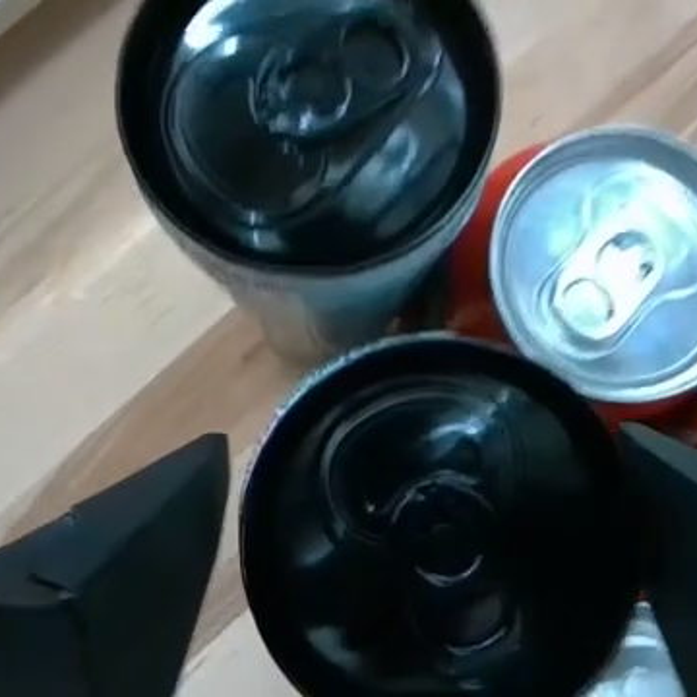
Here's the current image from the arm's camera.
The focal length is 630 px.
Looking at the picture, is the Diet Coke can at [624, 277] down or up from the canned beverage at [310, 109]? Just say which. Down.
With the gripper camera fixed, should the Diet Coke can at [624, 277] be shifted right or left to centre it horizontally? Left.
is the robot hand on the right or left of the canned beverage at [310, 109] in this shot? Right.
